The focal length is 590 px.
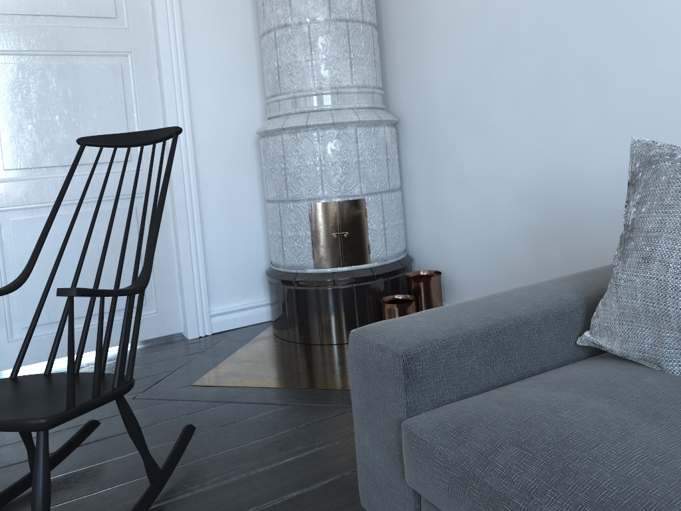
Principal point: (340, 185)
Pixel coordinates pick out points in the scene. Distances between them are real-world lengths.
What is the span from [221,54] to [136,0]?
494mm

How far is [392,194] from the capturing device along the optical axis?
2.87 m

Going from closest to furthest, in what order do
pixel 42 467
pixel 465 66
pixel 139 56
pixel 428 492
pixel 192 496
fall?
pixel 428 492 → pixel 42 467 → pixel 192 496 → pixel 465 66 → pixel 139 56

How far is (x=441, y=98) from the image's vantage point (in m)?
2.73

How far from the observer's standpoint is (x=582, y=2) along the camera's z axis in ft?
6.60

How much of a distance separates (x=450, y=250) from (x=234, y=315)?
4.00 ft

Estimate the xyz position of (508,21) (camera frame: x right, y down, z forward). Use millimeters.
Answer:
(665, -649, 2319)

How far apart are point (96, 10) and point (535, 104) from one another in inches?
83.9

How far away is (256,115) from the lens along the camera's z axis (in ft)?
10.6

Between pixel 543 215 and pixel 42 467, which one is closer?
pixel 42 467

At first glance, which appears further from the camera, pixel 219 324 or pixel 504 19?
pixel 219 324

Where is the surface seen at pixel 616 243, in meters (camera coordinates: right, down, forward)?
(0.94, 0.20, 1.99)

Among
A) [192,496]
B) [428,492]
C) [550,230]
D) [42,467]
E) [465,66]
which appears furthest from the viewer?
[465,66]

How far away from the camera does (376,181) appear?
2780 millimetres

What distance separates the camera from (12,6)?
272cm

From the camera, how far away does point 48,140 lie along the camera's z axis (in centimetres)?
279

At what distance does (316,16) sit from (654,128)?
1541mm

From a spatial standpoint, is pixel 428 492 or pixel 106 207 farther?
pixel 106 207

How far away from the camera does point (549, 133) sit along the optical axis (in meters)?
2.19

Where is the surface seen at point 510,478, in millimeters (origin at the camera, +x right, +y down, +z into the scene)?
(255, 439, 879)

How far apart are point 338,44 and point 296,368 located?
1467 millimetres

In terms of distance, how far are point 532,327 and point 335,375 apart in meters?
1.24

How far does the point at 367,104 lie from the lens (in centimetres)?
281
